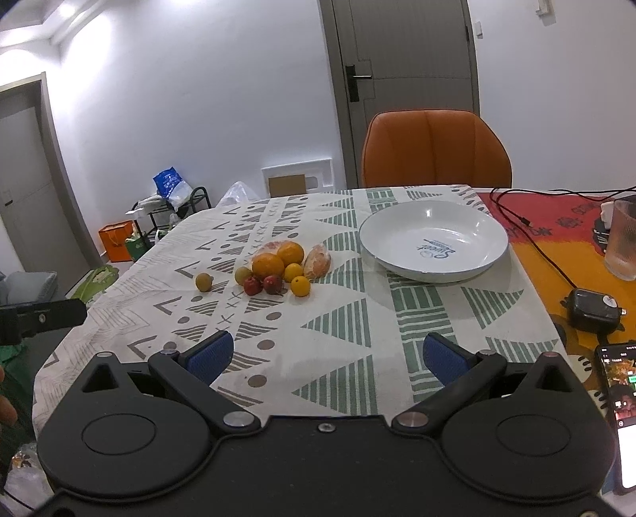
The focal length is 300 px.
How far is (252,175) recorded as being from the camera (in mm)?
1898

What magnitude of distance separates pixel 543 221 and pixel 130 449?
60.8cm

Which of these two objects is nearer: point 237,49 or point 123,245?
point 237,49

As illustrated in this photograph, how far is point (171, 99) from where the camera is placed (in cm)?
163.1

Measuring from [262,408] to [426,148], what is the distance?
845 millimetres

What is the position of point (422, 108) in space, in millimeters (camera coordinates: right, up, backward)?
(570, 920, -1541)

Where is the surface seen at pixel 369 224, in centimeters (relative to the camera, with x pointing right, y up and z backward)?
(6.1, 5.5, -42.7)

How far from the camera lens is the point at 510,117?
1.124 meters

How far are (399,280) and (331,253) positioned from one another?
0.119 meters

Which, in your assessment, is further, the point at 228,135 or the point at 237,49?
the point at 228,135

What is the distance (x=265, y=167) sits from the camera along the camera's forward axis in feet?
6.104

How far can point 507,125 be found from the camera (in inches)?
46.49

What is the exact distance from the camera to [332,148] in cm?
175.1

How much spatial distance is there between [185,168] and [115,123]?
0.804 metres

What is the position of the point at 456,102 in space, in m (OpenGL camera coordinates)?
(0.783, 0.969, -1.483)

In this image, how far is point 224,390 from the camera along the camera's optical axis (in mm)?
251

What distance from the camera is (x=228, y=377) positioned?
26.6cm

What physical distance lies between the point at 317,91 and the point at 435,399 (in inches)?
72.54

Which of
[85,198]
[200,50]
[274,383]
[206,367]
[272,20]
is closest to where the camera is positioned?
[206,367]

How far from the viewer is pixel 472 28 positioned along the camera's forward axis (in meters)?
1.185

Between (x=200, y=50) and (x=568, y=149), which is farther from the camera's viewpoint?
(x=200, y=50)

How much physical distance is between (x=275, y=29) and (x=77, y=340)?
184.8 cm

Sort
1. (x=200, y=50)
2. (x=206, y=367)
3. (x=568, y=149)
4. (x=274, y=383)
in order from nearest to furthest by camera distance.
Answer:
(x=206, y=367) < (x=274, y=383) < (x=568, y=149) < (x=200, y=50)
